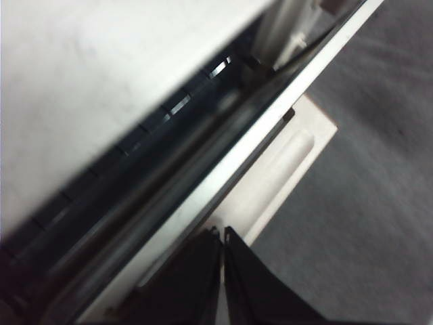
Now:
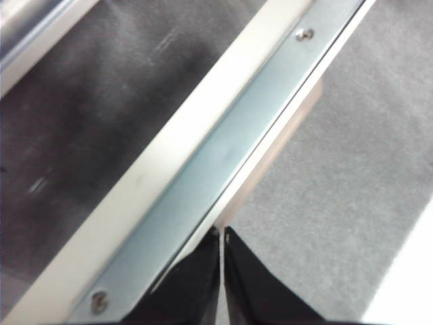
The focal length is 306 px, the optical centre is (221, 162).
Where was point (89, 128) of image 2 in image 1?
hidden
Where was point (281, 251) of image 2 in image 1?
out of view
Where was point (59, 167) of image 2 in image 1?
hidden
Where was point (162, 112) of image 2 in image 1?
hidden
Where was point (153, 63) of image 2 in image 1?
hidden
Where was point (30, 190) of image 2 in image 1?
hidden
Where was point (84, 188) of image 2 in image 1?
hidden
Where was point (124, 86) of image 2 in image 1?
hidden
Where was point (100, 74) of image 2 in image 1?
hidden
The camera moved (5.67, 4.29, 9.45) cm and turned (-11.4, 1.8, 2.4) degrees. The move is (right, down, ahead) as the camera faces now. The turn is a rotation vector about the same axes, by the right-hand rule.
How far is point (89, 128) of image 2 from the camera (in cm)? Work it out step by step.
Same point in image 1: hidden, so can't triangulate
Depth ≈ 21.6 cm
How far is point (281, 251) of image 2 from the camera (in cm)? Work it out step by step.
Same point in image 1: out of view, so can't triangulate
Depth ≈ 22.3 cm
